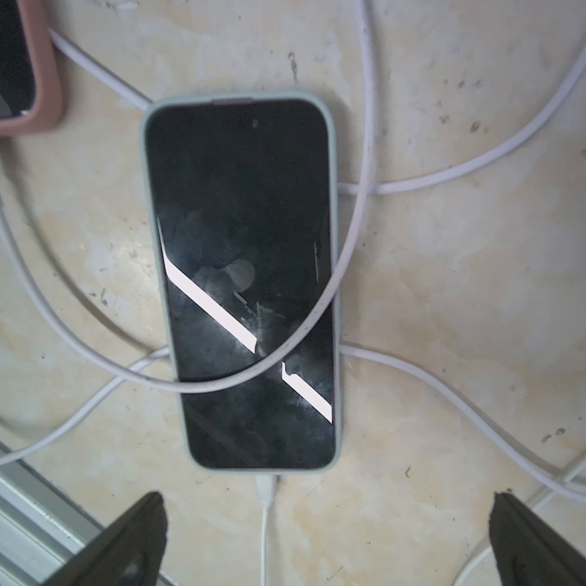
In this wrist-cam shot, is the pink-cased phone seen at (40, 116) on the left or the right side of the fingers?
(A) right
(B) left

(B)

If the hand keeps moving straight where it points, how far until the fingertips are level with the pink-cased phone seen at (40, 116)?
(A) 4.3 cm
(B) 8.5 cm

(B)

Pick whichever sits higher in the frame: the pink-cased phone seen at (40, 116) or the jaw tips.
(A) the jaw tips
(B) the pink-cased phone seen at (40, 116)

(B)

